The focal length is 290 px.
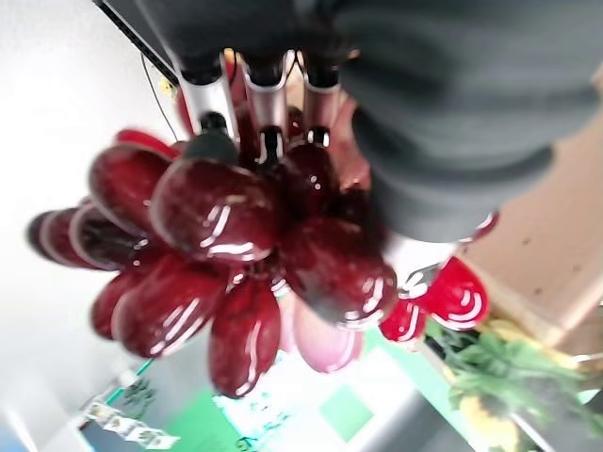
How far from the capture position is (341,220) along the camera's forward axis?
89mm

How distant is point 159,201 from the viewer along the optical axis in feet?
0.248

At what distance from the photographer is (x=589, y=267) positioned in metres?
0.221

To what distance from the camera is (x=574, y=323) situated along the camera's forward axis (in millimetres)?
228

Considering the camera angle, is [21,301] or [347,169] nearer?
[347,169]

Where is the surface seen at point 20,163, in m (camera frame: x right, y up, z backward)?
(-0.810, 0.224, -0.824)

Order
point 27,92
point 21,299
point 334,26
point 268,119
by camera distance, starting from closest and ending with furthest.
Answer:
point 334,26 → point 268,119 → point 27,92 → point 21,299

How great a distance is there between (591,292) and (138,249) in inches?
11.58

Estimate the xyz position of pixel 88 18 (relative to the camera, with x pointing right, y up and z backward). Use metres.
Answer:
(-0.511, 0.523, -0.677)

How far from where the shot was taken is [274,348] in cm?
9.7

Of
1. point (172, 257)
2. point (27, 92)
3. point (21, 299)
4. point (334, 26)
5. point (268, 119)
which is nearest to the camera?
point (334, 26)

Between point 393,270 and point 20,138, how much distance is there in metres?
1.090

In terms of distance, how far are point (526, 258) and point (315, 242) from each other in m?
0.244

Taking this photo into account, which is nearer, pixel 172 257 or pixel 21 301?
pixel 172 257

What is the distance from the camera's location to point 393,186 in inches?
2.80

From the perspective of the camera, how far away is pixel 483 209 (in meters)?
0.070

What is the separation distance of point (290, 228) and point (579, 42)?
7.0 centimetres

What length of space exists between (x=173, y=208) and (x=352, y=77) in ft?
0.171

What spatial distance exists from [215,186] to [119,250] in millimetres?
41

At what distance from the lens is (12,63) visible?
640 mm

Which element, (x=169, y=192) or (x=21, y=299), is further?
(x=21, y=299)

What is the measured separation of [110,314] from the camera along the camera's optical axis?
87 mm

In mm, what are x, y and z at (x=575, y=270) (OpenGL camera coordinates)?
(204, -21, -225)
